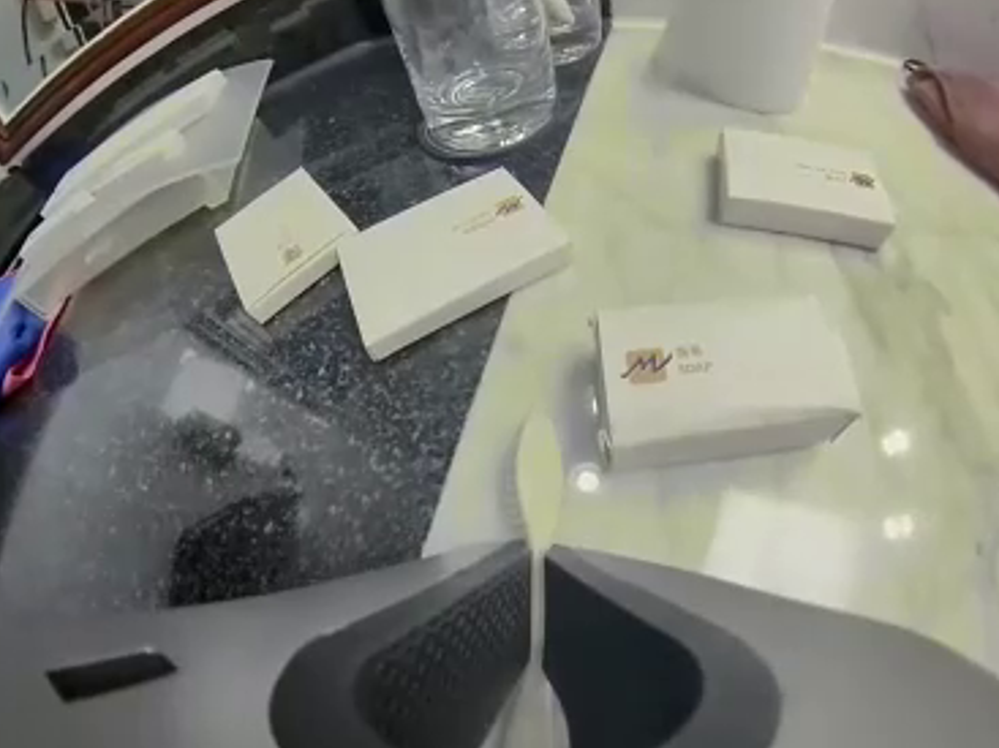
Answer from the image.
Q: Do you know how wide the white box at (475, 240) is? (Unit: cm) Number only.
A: 8.0
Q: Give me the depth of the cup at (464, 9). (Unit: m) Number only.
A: 0.146
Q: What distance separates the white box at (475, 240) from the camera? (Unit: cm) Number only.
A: 15.4
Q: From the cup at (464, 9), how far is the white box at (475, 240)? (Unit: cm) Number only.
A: 10.2
